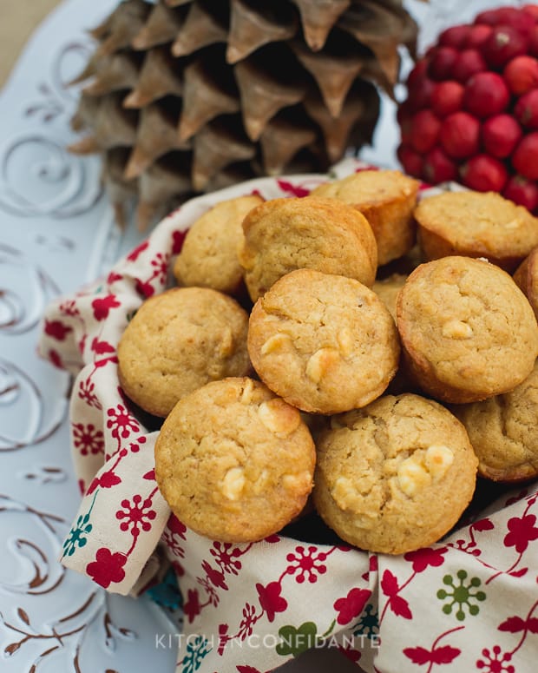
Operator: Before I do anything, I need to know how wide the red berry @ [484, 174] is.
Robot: 1.5 centimetres
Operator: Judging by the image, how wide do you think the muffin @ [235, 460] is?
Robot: 4.6 centimetres
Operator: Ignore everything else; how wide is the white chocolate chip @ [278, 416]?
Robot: 1.3 centimetres
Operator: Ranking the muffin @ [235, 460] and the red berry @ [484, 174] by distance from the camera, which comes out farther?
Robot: the red berry
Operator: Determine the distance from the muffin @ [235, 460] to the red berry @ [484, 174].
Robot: 18.7 centimetres
